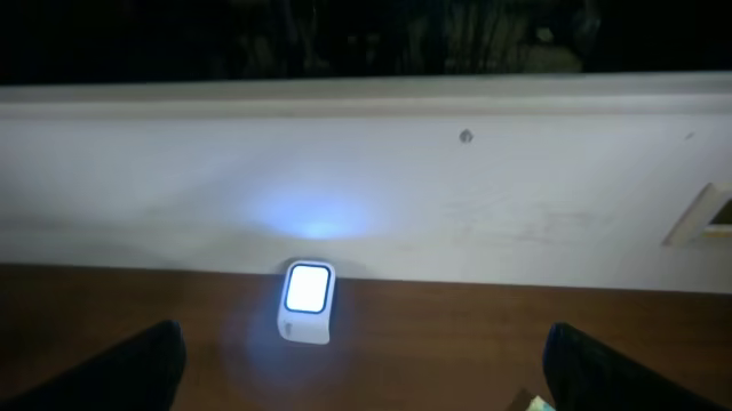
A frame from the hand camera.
[request] Tell me which of point (612, 180) and point (225, 259) sits nearer to the lens.
A) point (225, 259) B) point (612, 180)
[reply] B)
[request] How far does the camera sit from point (644, 78)?
A) 24.2 cm B) 45.4 cm
[reply] B)
[request] What's the z-distance of point (397, 324) from the camera?
A) 67.3 cm B) 47.1 cm
[reply] A)
[request] For this image, determine the depth of point (277, 305).
A) 72.0 cm B) 154.6 cm C) 226.6 cm D) 105.5 cm
[reply] A)
[request] Does point (207, 316) fall at a range of less than 43 cm from the camera?
A) No B) Yes
[reply] A)
[request] How far from point (225, 259) is point (612, 180)?
A) 20.0 cm B) 129.5 cm C) 37.3 cm D) 69.5 cm
[reply] D)
[request] Quick one: depth of point (703, 276)?
A) 586.7 cm B) 135.2 cm C) 281.7 cm D) 64.9 cm
[reply] D)
[request] Using depth, how far is point (703, 276) from point (644, 78)?
A) 77.5 cm B) 42.9 cm
[reply] B)
